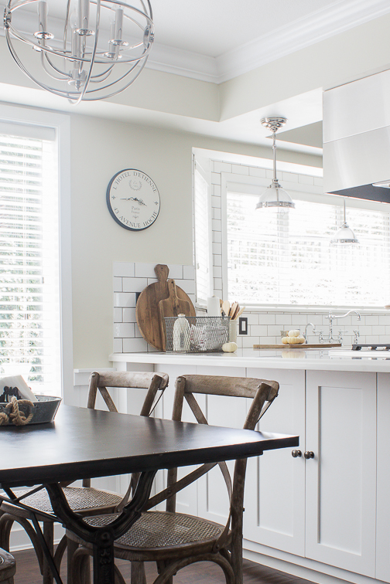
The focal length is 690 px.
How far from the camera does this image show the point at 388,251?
20.8ft

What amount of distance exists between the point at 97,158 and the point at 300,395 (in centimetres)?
192

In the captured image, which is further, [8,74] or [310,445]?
[8,74]

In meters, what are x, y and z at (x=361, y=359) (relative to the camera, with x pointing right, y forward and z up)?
(0.65, 2.64, -0.26)

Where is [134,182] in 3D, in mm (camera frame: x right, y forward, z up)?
(-358, 4140, 645)

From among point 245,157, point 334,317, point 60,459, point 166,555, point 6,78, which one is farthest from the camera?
point 334,317

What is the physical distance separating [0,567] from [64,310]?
7.47 feet

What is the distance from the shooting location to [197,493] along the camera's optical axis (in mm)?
3480

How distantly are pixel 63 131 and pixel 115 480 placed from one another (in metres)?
2.01

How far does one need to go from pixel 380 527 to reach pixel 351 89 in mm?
2084

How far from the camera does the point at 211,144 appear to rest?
14.9 ft

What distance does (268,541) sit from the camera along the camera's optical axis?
121 inches

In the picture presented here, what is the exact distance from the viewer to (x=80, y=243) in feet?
12.9

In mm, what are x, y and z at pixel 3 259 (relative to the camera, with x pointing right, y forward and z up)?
(-1024, 3738, 174)

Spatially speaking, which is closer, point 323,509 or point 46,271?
point 323,509

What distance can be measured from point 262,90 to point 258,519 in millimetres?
2327

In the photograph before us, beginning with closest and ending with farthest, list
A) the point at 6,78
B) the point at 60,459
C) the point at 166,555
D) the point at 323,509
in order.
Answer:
the point at 60,459, the point at 166,555, the point at 323,509, the point at 6,78

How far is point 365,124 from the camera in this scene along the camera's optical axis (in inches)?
132

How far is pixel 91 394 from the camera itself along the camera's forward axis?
268cm

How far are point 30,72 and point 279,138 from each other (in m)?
1.67

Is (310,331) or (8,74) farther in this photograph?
(310,331)

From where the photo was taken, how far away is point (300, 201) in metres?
5.66

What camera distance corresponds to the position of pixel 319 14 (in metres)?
3.55
